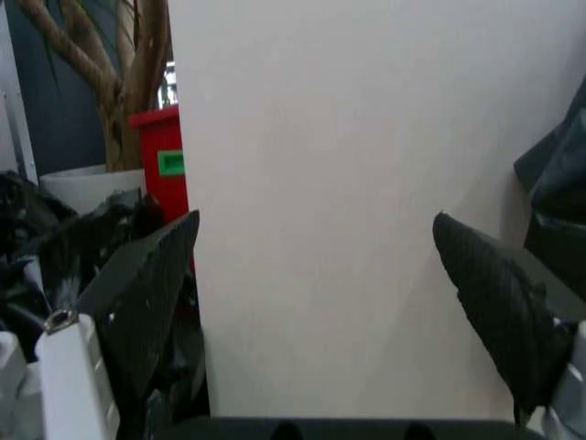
[request] What's the straight distance from the surface at 415,99 over to the surface at 266,20?
[reply] 228 mm
[request] Estimate how far from the lens the surface at 266,20 is.
[reply] 427 mm
[request] distance camera the surface at 515,56
[reply] 397 mm
[request] How much distance separates the camera from the surface at 46,254?
[reply] 435 mm
[request] How far does the camera sit from the surface at 335,233?
[reply] 465 mm
[request] depth of the surface at 341,238
[reply] 465 mm
